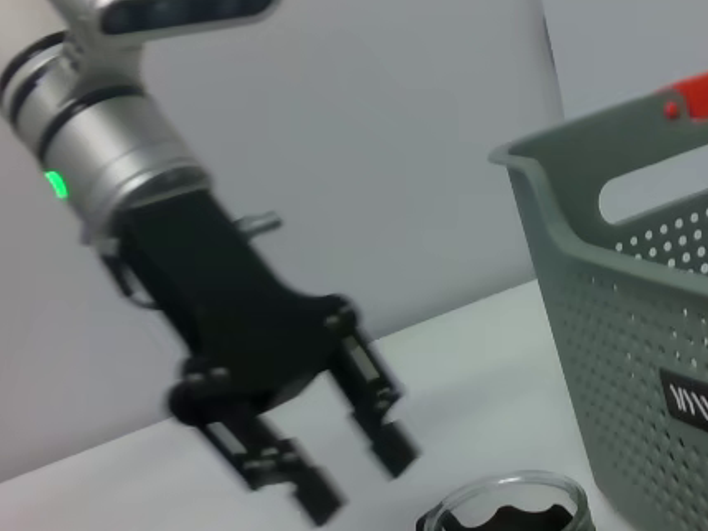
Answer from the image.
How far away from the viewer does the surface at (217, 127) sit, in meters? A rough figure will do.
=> Estimated at 0.85 m.
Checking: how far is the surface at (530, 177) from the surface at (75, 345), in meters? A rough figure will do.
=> That's roughly 0.53 m.
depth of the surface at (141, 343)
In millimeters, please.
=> Close to 874 mm.
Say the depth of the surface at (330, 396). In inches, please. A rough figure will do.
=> Roughly 32 in from the viewpoint.
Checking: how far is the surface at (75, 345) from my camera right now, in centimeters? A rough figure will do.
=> Roughly 86 cm.
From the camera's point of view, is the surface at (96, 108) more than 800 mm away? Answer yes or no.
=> No.
